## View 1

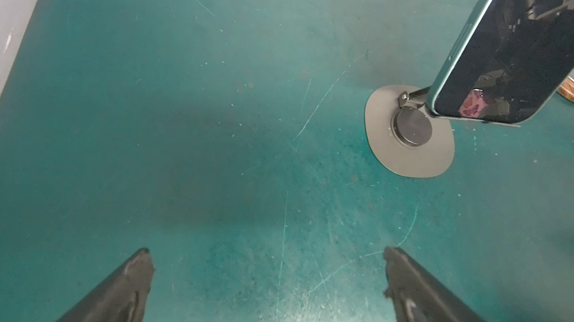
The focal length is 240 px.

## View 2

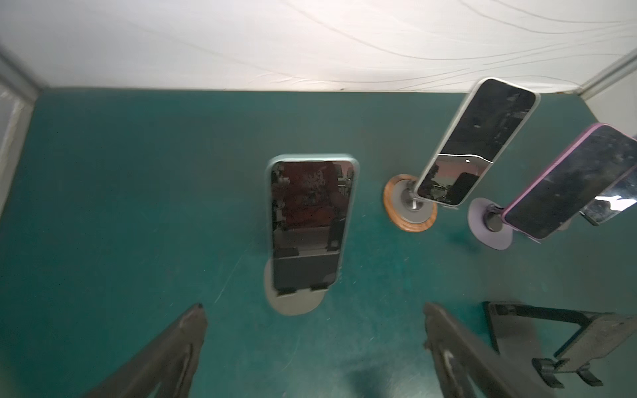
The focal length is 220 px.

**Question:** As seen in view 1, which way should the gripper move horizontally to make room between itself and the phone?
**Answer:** left

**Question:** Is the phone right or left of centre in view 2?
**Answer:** right

